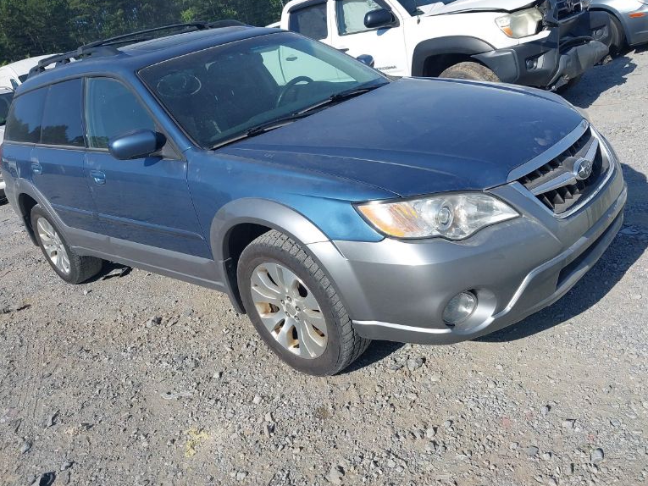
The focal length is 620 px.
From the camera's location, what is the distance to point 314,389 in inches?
125

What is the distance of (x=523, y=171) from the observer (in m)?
2.75

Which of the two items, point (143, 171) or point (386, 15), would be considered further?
point (386, 15)

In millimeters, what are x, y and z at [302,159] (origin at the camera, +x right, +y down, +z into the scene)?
(-102, -401, 2992)

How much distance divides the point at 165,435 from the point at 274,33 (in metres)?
2.80

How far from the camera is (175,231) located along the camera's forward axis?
3.61 m

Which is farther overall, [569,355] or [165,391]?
[165,391]

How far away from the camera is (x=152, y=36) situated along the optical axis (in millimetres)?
5225

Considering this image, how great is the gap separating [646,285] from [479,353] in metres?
1.02

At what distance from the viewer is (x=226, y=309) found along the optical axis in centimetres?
421

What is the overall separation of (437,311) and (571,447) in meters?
0.73

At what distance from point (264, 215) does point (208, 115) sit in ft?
3.00

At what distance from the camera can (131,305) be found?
471cm

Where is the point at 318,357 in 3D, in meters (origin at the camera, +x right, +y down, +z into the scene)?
(-0.03, 0.57, 3.11)

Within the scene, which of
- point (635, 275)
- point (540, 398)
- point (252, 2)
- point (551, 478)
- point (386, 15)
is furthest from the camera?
point (252, 2)

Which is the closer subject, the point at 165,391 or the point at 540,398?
the point at 540,398

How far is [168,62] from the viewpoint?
3803 mm

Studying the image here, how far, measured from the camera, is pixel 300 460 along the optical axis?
2737mm

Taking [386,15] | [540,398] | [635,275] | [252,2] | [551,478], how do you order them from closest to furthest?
[551,478] < [540,398] < [635,275] < [386,15] < [252,2]

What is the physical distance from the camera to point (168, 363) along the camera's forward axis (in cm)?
375

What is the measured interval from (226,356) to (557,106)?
2.35 metres

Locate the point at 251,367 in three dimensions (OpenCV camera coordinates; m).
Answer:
(-0.41, 0.70, 3.49)

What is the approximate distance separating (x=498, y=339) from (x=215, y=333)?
1754mm
